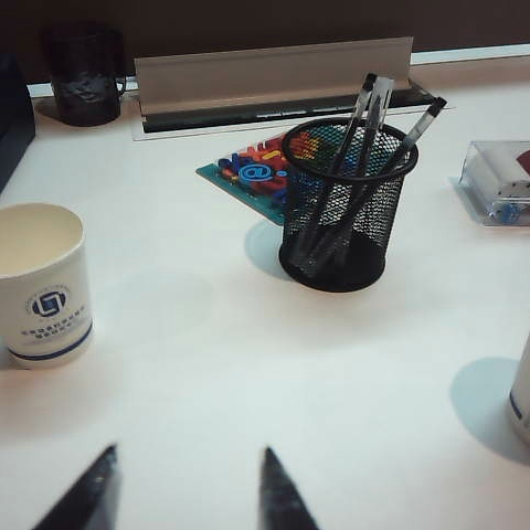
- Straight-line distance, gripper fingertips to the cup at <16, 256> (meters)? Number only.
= 0.260
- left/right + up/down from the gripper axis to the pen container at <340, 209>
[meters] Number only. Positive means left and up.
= (-0.074, -0.046)
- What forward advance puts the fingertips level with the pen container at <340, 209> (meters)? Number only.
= 0.239
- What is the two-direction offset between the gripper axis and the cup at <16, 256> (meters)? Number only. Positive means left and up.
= (0.132, -0.068)
